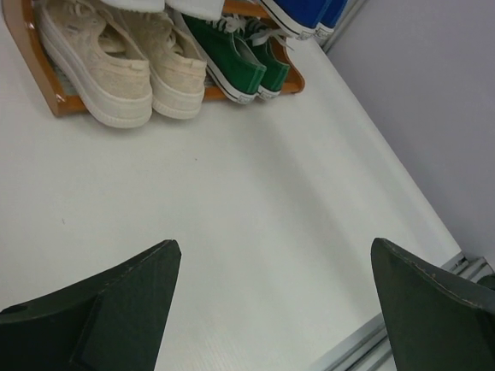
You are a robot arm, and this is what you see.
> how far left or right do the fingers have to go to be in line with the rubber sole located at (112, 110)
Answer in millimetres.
Best guess: 201 mm to the left.
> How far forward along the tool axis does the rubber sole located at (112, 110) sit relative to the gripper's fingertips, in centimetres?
I'd say 27.1 cm.
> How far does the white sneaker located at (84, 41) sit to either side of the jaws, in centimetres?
Around 22.8 cm to the left.
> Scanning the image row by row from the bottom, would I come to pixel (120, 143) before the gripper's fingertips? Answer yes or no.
No.
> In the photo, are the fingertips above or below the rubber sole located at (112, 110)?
In the photo, the fingertips are below the rubber sole located at (112, 110).
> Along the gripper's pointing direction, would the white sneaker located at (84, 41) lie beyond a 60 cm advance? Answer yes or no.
no
